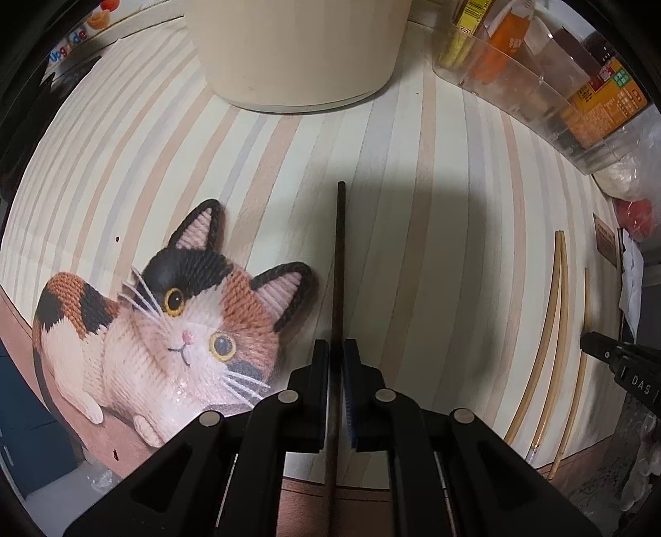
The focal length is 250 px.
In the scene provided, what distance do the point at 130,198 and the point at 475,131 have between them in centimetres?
33.1

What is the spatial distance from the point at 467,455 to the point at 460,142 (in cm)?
23.4

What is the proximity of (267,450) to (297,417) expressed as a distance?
21 mm

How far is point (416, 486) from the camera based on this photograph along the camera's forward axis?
41 millimetres

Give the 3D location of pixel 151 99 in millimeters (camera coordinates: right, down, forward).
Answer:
(-207, -207, 176)

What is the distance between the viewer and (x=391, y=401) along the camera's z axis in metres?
0.074

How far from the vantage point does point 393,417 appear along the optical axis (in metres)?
0.067

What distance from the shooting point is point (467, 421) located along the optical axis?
6.2cm

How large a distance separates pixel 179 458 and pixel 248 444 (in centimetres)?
2.3

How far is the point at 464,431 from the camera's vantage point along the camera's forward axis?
58 mm

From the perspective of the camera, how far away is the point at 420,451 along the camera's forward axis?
0.168 ft

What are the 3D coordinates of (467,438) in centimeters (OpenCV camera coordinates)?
(3.9, 4.6, 5.5)

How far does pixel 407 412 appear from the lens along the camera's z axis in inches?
2.69

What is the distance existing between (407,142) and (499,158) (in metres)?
0.102

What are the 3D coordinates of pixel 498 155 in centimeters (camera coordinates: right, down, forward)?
(16.3, -12.3, 18.7)

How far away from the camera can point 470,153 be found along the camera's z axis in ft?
0.604

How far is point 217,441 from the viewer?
0.057 metres
